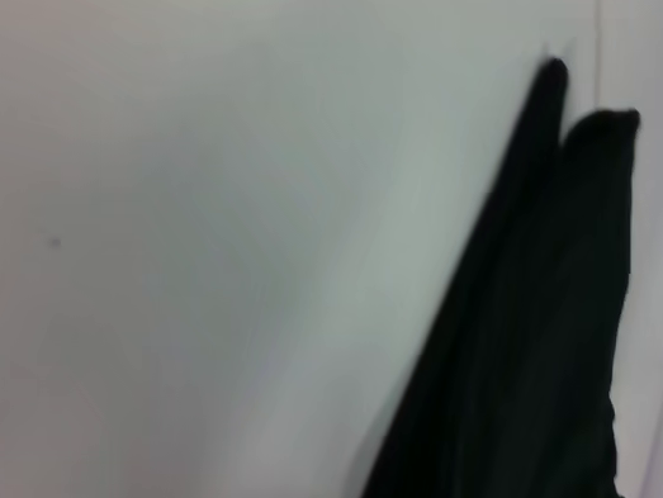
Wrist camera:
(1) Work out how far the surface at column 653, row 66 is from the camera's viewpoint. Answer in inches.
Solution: 21 in
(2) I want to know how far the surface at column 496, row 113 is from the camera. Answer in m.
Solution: 0.25 m
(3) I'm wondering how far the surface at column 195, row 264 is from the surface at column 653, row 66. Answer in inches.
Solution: 19 in
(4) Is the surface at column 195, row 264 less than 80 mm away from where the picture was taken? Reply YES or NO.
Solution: NO
